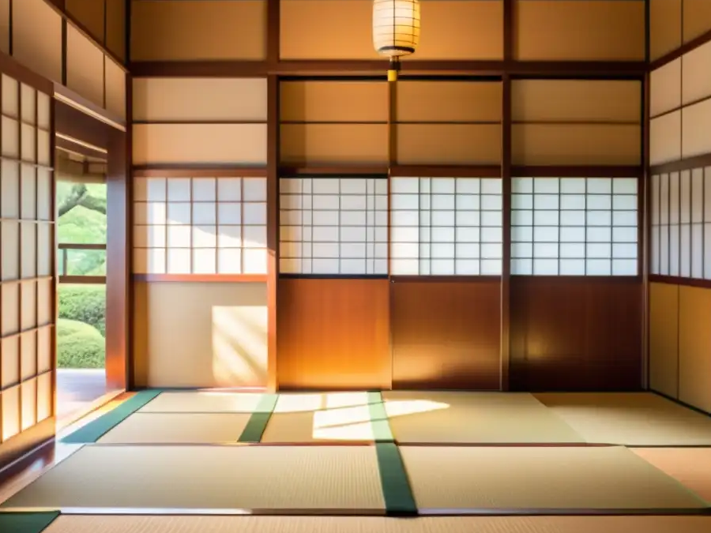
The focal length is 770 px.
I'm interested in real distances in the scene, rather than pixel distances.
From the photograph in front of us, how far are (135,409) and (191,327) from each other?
1078 millimetres

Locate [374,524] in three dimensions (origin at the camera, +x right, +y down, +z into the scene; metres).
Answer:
(0.08, 1.08, 3.22)

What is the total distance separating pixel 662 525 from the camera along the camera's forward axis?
10.6ft

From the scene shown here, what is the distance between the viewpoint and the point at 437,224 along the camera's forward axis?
21.4ft

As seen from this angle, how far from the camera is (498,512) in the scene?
3365 mm

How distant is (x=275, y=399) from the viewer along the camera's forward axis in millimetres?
6052

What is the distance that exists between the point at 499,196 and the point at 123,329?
10.9ft

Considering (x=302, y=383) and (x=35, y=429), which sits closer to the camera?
(x=35, y=429)

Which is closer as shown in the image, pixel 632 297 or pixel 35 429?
pixel 35 429

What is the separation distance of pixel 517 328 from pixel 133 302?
3.25 meters

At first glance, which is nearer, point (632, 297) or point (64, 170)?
point (632, 297)

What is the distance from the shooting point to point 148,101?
6446 mm

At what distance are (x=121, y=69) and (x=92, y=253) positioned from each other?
284 inches

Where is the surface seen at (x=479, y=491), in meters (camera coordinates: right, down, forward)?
(0.59, 1.07, 3.65)

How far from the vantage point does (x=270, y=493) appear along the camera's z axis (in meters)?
3.63

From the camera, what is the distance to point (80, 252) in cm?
1281

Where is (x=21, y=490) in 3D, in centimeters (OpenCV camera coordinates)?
(-157, 106, 365)

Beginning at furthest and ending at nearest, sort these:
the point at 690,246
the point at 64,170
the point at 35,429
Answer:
the point at 64,170 → the point at 690,246 → the point at 35,429

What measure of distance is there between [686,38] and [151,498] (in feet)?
16.4

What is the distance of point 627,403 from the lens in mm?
5928

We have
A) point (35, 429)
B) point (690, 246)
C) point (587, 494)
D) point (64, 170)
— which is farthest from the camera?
point (64, 170)

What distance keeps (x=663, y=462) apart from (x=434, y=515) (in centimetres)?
162

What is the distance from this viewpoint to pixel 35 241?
4.59 m
